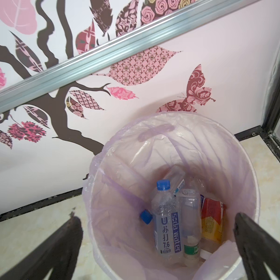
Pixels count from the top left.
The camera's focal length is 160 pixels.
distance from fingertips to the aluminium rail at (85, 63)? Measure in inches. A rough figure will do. Roughly 12 inches.
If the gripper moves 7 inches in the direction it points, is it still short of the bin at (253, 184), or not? No
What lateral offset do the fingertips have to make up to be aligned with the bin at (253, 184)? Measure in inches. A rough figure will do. About 5 inches right, I think.
